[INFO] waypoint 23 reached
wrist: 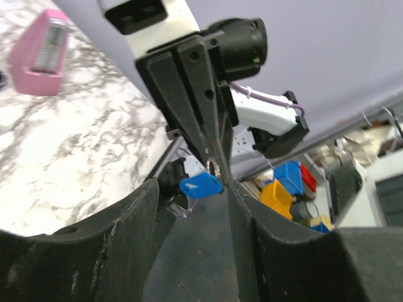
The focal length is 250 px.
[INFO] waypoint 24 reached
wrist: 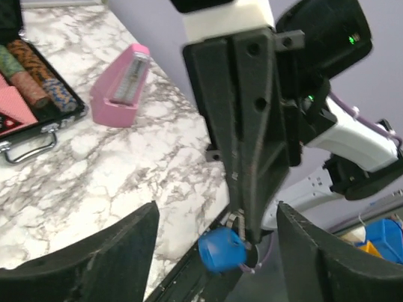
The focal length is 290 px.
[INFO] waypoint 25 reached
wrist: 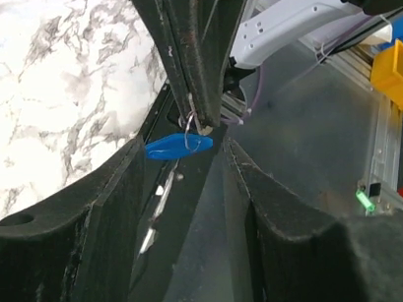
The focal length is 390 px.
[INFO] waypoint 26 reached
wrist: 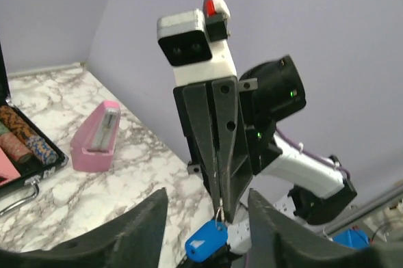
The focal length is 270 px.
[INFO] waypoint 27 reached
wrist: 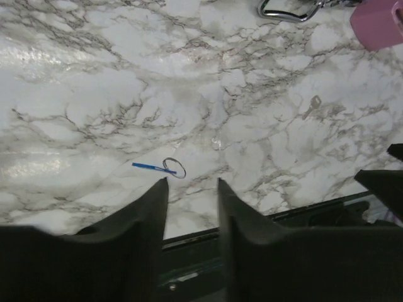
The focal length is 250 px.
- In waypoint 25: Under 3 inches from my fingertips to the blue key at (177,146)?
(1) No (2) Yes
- 2
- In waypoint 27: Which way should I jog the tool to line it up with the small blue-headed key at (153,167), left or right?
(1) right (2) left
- 2
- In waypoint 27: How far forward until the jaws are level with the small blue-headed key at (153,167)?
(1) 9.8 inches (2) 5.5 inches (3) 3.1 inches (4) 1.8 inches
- 2
